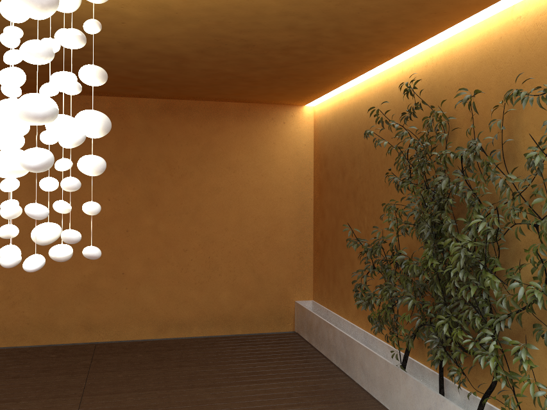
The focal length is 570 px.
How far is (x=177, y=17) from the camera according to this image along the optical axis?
3.86m

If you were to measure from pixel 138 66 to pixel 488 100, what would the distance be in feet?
10.4

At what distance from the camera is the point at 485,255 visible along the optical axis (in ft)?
11.1

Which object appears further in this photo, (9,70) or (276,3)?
(276,3)

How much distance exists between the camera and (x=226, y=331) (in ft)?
24.1

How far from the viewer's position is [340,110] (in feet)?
21.6

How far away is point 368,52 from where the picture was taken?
4.75 meters

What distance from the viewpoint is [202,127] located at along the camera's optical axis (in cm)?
724

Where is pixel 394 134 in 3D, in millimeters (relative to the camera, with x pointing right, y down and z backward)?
(1116, -652, -5209)

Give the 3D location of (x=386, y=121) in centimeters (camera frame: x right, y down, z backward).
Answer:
(94, -70, -470)

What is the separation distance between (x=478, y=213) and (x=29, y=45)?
2726 mm

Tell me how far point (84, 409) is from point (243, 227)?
319cm

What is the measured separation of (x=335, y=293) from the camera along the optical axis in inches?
267

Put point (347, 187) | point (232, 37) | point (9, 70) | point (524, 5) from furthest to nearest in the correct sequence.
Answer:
point (347, 187) > point (232, 37) > point (524, 5) > point (9, 70)

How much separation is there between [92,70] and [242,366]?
4.22 metres

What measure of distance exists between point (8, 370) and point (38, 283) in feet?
4.13

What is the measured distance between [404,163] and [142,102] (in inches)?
149

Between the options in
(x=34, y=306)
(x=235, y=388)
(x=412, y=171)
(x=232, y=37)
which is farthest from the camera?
(x=34, y=306)

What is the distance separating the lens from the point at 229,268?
7.35 meters

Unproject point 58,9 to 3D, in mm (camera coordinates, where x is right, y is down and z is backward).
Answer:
(-988, -898, -2604)

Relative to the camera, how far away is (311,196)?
24.9 feet

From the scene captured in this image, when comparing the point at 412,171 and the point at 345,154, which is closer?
the point at 412,171

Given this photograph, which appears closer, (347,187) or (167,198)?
(347,187)
